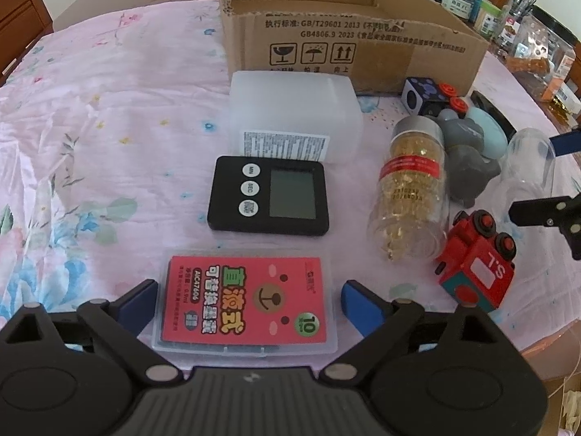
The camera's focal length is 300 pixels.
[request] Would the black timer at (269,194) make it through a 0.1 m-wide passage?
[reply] Yes.
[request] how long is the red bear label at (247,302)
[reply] Approx. 0.077 m.
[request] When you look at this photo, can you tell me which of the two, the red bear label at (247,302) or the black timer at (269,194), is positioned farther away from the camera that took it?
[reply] The black timer.
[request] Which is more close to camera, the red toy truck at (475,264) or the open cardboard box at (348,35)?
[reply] The red toy truck.
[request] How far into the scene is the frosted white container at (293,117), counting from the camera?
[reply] Approx. 0.171 m.
